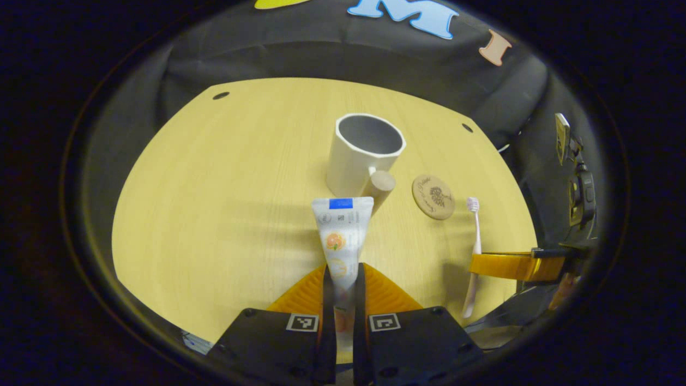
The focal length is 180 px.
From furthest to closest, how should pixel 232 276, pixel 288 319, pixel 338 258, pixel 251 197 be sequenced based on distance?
pixel 251 197
pixel 232 276
pixel 338 258
pixel 288 319

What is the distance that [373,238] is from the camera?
0.707ft

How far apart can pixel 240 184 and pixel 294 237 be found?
12.2 cm

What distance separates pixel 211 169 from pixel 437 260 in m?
0.384

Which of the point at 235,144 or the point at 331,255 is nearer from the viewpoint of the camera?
the point at 331,255

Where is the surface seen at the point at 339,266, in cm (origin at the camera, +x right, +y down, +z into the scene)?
(-0.2, 5.4, 10.4)

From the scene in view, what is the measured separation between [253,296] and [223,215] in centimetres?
12.4

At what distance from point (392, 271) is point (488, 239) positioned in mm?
239

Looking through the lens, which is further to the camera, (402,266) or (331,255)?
(402,266)

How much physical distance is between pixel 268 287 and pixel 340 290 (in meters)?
0.107

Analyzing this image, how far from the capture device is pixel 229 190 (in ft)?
0.703

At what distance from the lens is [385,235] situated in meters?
0.220

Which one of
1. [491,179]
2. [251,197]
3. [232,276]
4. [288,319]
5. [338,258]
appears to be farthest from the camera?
[491,179]

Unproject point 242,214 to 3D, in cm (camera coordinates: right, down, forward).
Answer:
(-13.1, 3.1, 20.0)

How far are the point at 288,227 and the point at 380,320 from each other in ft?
0.548

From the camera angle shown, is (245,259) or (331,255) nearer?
(331,255)

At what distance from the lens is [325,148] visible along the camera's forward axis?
0.928ft

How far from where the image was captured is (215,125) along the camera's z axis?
27.9 centimetres

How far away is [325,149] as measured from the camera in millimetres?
282

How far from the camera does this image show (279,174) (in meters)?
0.244

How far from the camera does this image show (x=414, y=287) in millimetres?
183

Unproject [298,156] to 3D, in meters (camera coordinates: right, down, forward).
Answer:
(-0.071, -0.066, 0.265)

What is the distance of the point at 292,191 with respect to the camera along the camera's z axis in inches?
9.10
